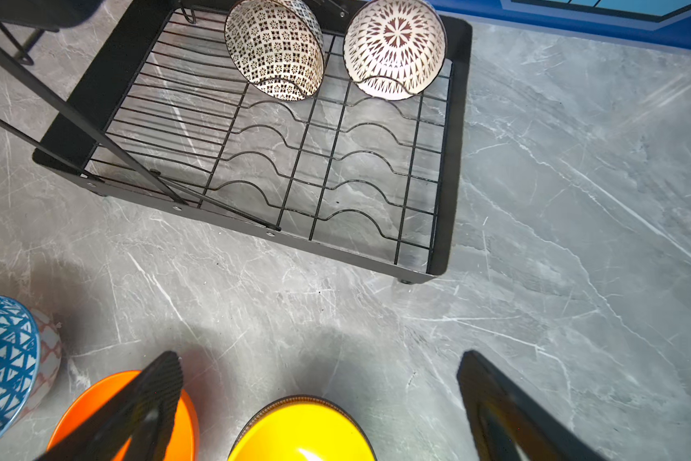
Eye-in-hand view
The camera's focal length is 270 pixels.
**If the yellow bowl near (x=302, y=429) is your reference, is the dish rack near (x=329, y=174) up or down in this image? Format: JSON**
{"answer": "up"}

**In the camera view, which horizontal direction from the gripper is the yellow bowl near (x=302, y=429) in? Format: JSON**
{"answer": "left"}

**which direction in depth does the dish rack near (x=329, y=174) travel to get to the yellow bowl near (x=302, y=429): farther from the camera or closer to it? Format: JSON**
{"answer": "closer"}

